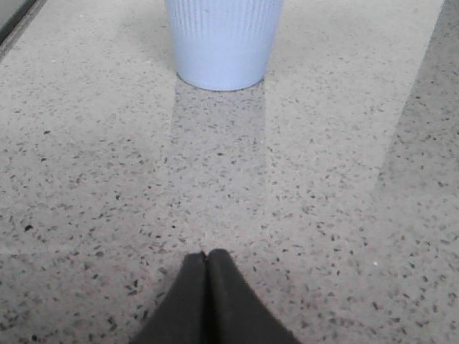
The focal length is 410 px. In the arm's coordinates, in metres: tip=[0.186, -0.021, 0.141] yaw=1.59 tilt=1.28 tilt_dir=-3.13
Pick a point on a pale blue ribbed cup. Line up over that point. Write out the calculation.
Pale blue ribbed cup: pixel (223, 20)
Going straight down, the gripper lands at: (211, 324)
Gap right in the image ≈ 0.011 m
Gap up in the image ≈ 0.142 m
Image right, in the arm's axes = (cos(yaw), sin(yaw)) = (cos(1.59), sin(1.59)) = (-0.019, 1.000)
Image up, in the arm's axes = (-sin(yaw), cos(yaw)) = (-1.000, -0.019)
Move = gap right × image right + gap up × image up = 0.011 × (-0.019, 1.000) + 0.142 × (-1.000, -0.019) = (-0.142, 0.008) m
New position = tip + move = (0.186, -0.021) + (-0.142, 0.008) = (0.044, -0.013) m
Distance to move = √((-0.142)² + 0.008²) = 0.142 m
Lined up before the move (within 0.02 m)? 0.142 ≥ 0.02, so no
